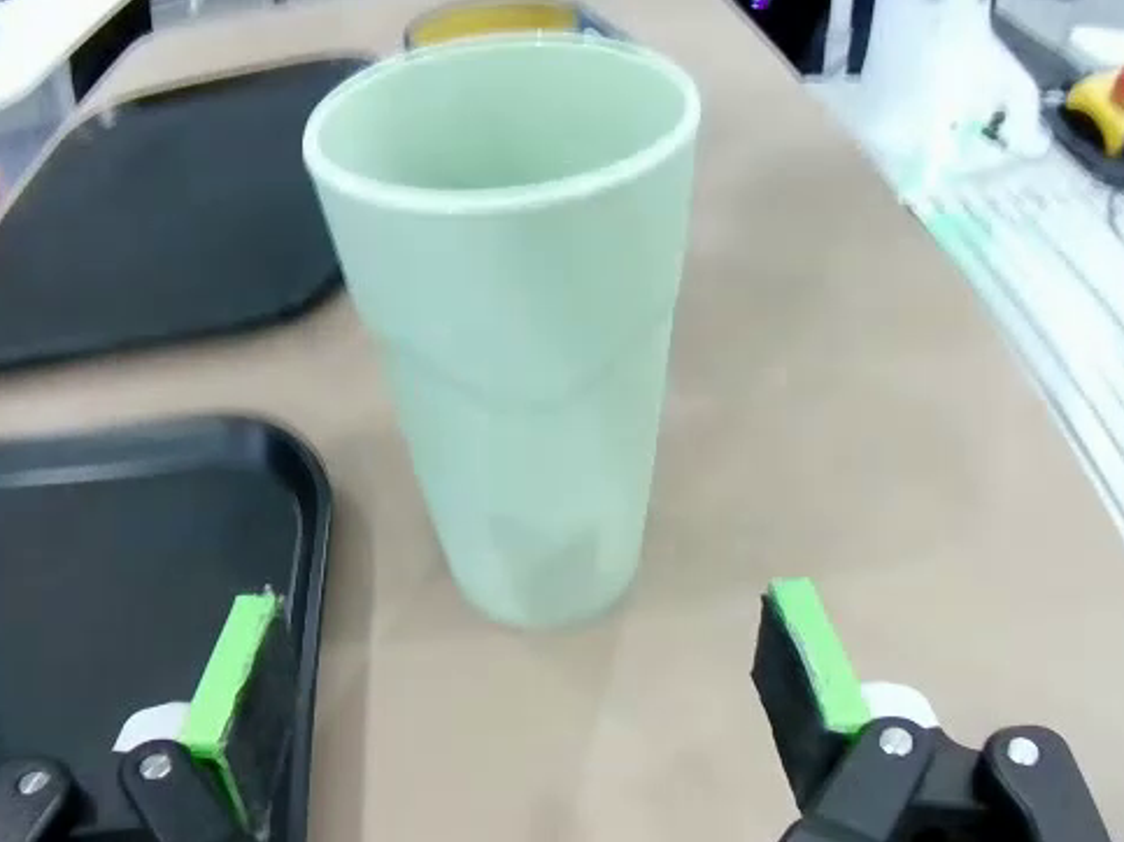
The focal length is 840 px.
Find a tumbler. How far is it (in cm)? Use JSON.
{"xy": [515, 319], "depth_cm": 16.6}
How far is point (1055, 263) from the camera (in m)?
0.623
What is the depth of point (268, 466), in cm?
31.3
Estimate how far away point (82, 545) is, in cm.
29.0
